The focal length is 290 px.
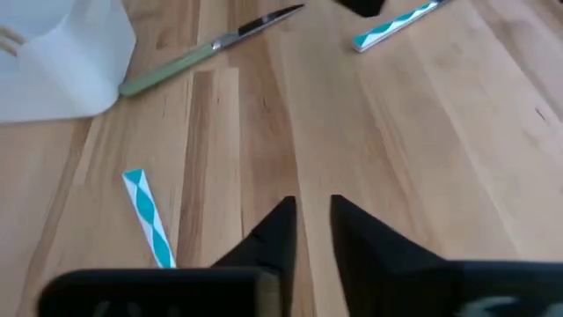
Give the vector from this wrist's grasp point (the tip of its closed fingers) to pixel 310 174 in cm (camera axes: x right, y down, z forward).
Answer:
(0.8, -0.6, 11.0)

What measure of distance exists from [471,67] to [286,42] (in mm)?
184

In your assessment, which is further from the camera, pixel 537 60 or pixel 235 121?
pixel 537 60

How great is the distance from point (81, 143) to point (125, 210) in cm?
8.3

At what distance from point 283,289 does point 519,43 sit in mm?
357

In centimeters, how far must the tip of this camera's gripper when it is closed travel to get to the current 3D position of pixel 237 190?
11.6

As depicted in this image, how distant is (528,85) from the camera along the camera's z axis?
0.26m

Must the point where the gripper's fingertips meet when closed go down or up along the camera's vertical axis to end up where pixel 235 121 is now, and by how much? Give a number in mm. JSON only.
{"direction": "up", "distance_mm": 51}

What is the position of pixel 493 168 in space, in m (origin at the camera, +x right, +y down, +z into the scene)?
(0.158, 0.008, 0.216)

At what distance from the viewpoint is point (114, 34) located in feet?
0.87

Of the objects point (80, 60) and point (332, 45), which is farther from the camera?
point (332, 45)

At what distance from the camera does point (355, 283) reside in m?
0.08

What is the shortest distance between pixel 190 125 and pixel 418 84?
0.689ft

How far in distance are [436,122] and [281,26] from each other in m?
0.19

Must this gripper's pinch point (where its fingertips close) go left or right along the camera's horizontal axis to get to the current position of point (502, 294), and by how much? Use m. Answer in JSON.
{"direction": "right", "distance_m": 0.017}

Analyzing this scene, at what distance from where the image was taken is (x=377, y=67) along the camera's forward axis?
0.28m

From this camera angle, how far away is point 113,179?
223mm

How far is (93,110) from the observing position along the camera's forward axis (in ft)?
0.83

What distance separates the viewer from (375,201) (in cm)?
20.7

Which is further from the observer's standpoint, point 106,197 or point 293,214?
point 106,197

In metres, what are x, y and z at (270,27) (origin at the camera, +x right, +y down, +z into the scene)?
(-0.018, -0.144, 0.315)

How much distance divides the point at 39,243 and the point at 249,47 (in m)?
0.24

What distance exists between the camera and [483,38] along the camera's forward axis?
0.962ft

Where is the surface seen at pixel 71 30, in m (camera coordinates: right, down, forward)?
(-0.166, -0.099, 0.218)

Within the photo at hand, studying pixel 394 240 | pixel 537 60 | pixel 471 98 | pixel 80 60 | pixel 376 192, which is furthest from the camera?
pixel 537 60

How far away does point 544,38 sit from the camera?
0.950ft

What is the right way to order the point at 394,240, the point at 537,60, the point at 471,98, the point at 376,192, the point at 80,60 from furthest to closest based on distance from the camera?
1. the point at 537,60
2. the point at 471,98
3. the point at 80,60
4. the point at 376,192
5. the point at 394,240
